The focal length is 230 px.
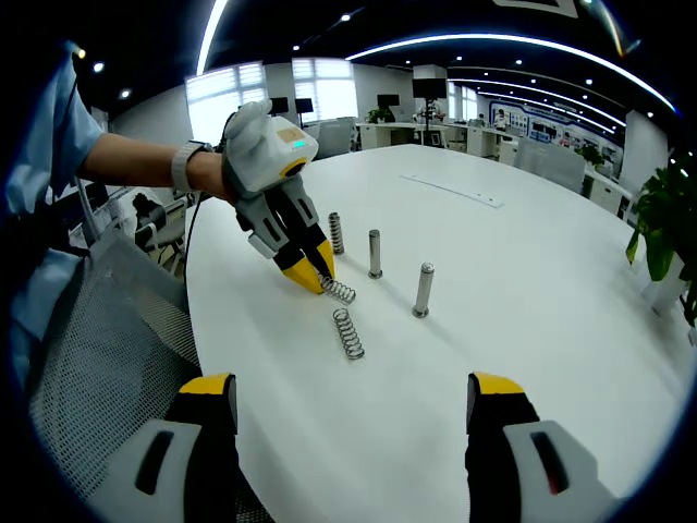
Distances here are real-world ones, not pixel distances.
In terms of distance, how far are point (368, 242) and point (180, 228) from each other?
6.372 feet

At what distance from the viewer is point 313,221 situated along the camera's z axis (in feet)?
0.842

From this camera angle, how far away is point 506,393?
0.238 feet

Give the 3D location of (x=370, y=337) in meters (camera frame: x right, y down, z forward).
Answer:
(0.017, 0.064, 0.211)

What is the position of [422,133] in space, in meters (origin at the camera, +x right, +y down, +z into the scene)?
(1.142, -2.261, 3.213)

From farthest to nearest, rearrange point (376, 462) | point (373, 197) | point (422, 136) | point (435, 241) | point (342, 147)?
1. point (422, 136)
2. point (342, 147)
3. point (373, 197)
4. point (435, 241)
5. point (376, 462)

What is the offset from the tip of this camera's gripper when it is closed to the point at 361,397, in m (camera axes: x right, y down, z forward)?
(0.002, 0.041, 0.039)

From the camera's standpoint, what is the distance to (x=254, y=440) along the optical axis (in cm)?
13.3

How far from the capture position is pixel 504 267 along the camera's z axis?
0.884ft

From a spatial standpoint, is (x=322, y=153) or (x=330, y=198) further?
(x=322, y=153)

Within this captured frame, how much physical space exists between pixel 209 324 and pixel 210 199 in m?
0.619

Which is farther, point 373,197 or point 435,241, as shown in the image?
point 373,197

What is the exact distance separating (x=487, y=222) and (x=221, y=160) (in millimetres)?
426

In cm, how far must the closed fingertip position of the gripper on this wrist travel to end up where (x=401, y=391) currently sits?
6.5

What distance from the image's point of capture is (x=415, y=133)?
359.6cm

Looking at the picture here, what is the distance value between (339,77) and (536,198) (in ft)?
17.964

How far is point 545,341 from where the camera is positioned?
0.171 meters

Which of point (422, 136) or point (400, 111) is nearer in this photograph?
point (422, 136)

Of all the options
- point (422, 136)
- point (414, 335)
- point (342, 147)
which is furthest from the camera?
point (422, 136)

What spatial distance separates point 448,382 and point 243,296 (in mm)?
251

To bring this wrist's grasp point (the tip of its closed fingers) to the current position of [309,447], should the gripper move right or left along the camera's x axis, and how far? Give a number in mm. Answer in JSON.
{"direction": "left", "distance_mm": 36}

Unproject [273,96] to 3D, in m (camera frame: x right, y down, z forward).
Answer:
(-1.602, -3.503, 3.468)

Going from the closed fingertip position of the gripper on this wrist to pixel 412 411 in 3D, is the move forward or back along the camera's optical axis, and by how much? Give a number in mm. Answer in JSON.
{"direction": "forward", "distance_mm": 24}

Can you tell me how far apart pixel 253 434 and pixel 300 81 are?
5.443 meters

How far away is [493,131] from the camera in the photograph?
3.526 meters

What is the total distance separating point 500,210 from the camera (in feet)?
1.346

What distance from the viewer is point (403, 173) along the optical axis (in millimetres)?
636
